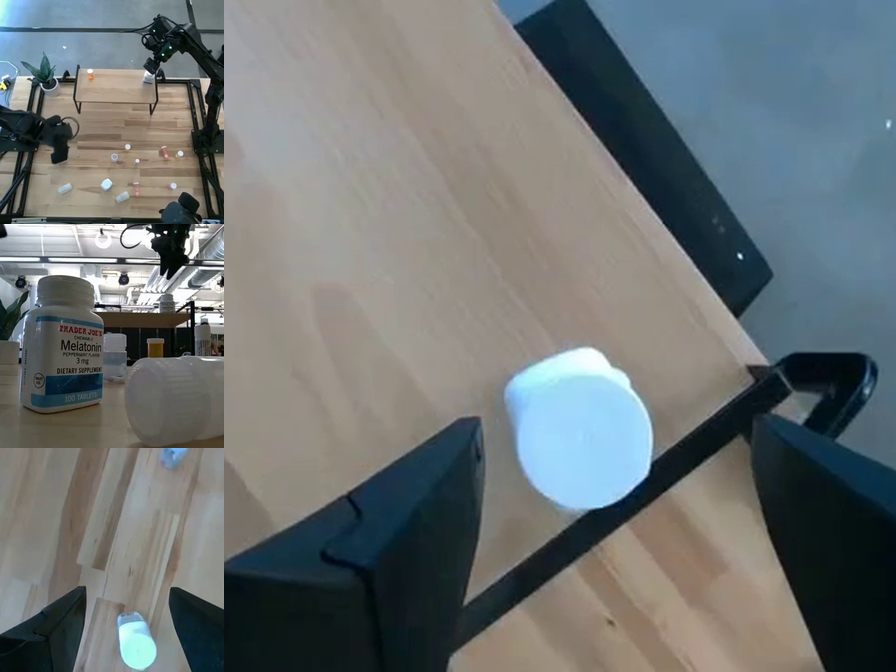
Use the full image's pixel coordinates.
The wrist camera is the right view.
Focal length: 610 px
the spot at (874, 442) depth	50 inches
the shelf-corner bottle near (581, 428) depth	7 inches
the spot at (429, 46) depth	11 inches
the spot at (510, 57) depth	11 inches
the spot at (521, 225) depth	10 inches
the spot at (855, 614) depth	3 inches
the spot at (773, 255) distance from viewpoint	50 inches
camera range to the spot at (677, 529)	16 inches
